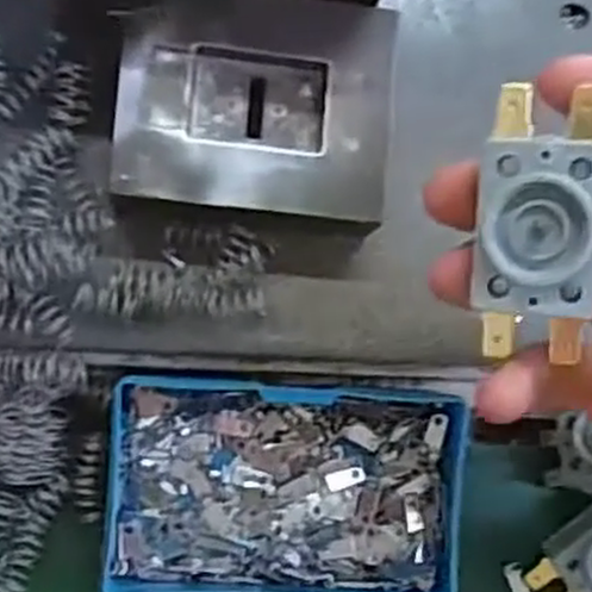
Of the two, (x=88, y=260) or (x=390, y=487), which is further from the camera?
(x=390, y=487)

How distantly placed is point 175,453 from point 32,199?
9.5 centimetres

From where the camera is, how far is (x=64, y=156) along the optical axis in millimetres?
273

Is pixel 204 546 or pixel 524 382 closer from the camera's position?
pixel 524 382

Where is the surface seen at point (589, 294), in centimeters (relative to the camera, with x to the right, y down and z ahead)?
(6.2, 0.0, 19.1)

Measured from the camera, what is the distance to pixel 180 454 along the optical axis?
29.8 centimetres

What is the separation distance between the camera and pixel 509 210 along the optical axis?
191 mm

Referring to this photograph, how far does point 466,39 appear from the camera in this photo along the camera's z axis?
30.3cm

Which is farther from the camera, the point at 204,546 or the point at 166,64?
the point at 204,546

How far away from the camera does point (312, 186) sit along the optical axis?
0.867ft

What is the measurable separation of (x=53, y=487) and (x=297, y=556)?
84mm

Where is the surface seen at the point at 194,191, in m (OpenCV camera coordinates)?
(-0.029, -0.030, 0.258)

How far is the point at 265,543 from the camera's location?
299mm

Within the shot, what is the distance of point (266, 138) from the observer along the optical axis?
27.4cm

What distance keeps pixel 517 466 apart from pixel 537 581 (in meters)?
0.041

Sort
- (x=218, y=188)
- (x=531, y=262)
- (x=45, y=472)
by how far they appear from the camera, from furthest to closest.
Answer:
(x=45, y=472)
(x=218, y=188)
(x=531, y=262)

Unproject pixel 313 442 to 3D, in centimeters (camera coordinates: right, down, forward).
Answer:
(0.6, 5.0, 30.6)

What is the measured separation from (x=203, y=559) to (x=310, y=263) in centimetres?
10.4

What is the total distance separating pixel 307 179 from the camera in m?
0.264

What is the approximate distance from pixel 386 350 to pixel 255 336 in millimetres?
44

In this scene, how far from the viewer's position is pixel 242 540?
29.9 cm

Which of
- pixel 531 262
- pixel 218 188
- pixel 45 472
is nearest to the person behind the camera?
pixel 531 262

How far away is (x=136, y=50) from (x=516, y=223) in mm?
130
